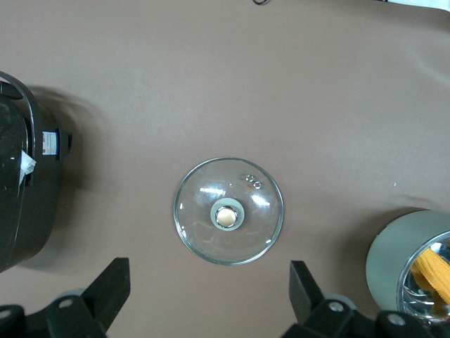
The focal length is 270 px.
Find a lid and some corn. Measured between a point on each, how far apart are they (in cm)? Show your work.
Lid: pixel (228, 210), depth: about 54.8 cm
Corn: pixel (435, 270), depth: about 51.0 cm
Difference across the image: about 40.5 cm
Depth difference = 54.8 - 51.0 = 3.8 cm
Distance = sqrt(difference across the image^2 + depth difference^2) = sqrt(40.5^2 + 3.8^2) = 40.7 cm
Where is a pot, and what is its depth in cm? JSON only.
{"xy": [404, 264], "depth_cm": 46.1}
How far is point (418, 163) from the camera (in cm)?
57.4
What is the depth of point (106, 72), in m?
0.60
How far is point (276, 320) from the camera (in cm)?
61.4
